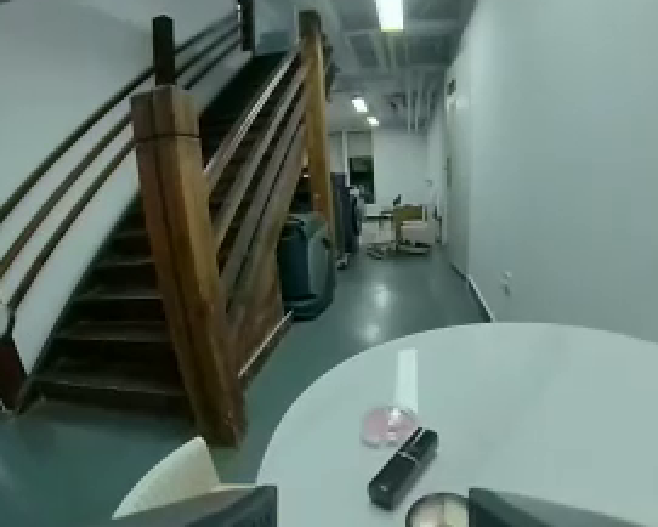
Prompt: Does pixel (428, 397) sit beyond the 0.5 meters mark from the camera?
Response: no

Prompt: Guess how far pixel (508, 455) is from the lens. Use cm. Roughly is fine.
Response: About 25 centimeters.

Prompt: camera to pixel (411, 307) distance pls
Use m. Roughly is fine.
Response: Roughly 2.69 meters.

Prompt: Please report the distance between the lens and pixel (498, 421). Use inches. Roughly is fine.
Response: The camera is 11 inches from pixel (498, 421).

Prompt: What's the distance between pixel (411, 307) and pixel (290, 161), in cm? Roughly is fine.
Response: Around 137 centimeters.

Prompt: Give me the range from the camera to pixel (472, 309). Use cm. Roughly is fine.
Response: It's 250 centimeters away.

